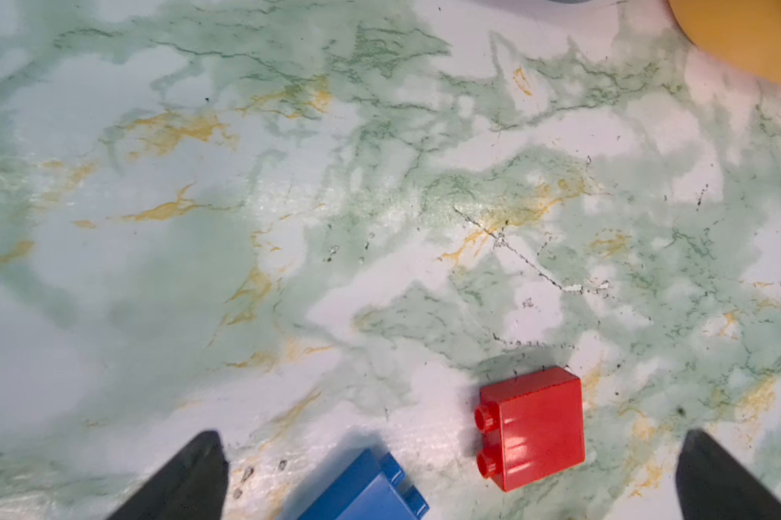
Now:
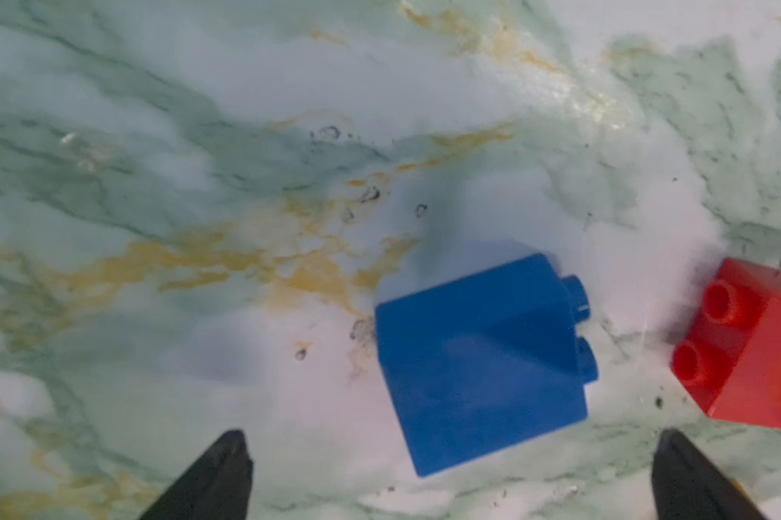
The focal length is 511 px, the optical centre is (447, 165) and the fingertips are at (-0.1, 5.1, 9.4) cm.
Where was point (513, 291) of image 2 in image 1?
[354, 483]
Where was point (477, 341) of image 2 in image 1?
out of view
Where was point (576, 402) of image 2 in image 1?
out of view
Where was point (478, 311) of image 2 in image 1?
[336, 508]
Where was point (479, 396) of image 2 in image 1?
out of view
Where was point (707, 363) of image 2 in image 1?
[491, 458]
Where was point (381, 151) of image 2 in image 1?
[245, 445]
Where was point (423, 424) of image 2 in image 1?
out of view
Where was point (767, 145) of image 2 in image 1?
[468, 317]
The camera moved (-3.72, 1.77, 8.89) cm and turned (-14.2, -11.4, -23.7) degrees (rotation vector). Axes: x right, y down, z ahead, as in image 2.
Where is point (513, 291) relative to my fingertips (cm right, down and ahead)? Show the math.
Same point in image 1: (354, 483)
Lens distortion: small
With the camera's turn undone = (354, 483) rotated by (14.2, 11.4, 23.7) degrees = (378, 289)
Parallax in x = 378 - 513 = -135 px
Pixels from centre = 378 - 447 = -69 px
Depth = (focal length * move right - pixels from centre * move ahead) / parallax = (511 * (-3.72) - (-69) * 8.89) / (-135) = (-1900.92 - (-613.41)) / (-135) = -1287.51 / (-135) = 9.5 cm
Right of the camera ≈ 1.2 cm
Down from the camera ≈ 2.2 cm
From the fingertips = (right, down, depth) - fingertips = (1.2, 2.2, 9.5) - (-0.1, 5.1, 9.4) = (1.3, -2.9, 0.1) cm
Would the fingertips close on that exact spot? no
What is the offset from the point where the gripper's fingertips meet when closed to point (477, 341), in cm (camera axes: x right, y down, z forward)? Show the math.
Same point in image 1: out of view, so can't triangulate
Depth by eye ≈ 9.8 cm
Right of the camera ≈ 0.6 cm
Down from the camera ≈ 3.2 cm
From the fingertips = (right, down, depth) - fingertips = (0.6, 3.2, 9.8) - (-0.1, 5.1, 9.4) = (0.7, -1.9, 0.4) cm
Would the fingertips close on that exact spot? maybe
